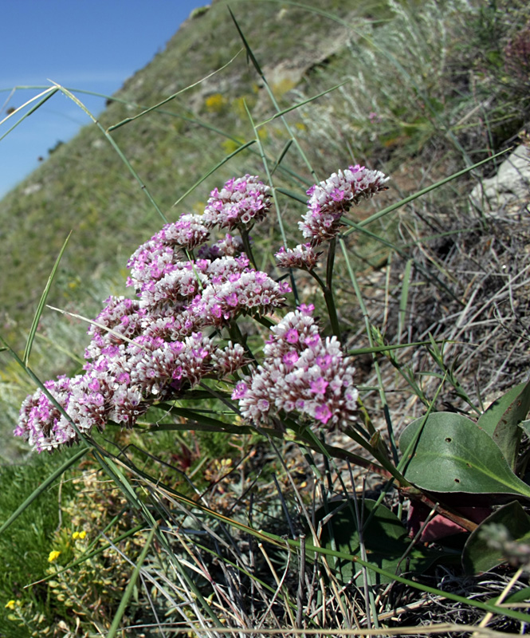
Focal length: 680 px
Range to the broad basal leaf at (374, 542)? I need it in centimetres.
Roughly 33 cm.
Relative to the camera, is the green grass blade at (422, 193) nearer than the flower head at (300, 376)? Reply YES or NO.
NO.
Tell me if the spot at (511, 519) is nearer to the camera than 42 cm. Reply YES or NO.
YES.
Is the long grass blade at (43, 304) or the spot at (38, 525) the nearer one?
The long grass blade at (43, 304) sits closer.
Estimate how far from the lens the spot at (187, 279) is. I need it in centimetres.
The depth is 33 cm.
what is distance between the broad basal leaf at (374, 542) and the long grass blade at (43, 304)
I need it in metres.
approx 0.20 m
